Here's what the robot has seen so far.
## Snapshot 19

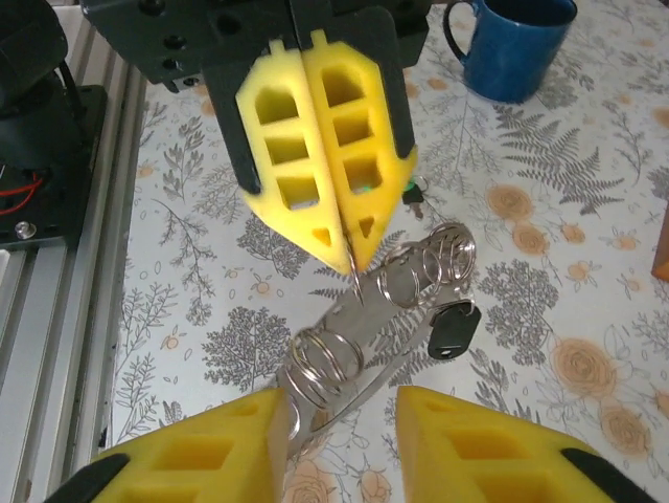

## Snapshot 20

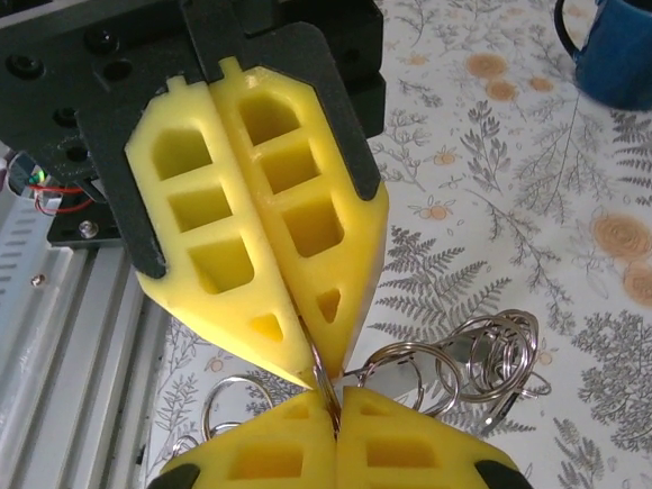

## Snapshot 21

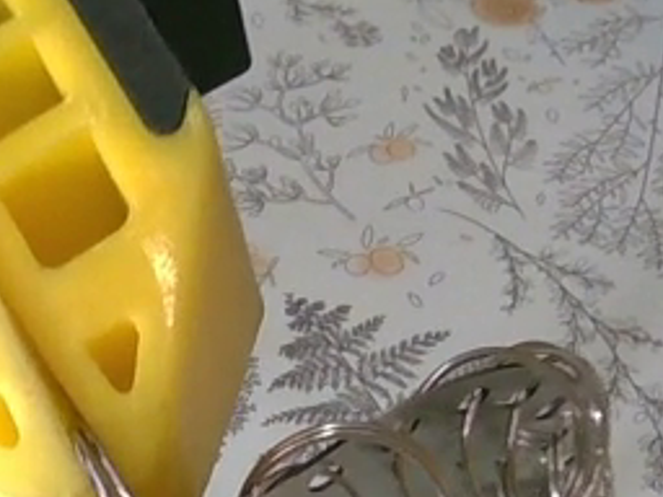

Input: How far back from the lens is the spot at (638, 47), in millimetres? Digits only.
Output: 441
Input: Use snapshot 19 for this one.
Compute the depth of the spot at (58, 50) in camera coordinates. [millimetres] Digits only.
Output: 293
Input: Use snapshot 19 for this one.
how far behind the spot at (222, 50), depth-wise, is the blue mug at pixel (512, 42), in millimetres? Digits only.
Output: 270
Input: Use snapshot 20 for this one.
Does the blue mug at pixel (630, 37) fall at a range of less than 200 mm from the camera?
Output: No
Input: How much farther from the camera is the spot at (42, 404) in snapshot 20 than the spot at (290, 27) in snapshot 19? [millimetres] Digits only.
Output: 165
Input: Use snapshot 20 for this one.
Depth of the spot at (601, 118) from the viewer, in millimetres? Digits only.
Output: 377
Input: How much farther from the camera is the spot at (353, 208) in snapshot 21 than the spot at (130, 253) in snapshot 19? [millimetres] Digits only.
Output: 59
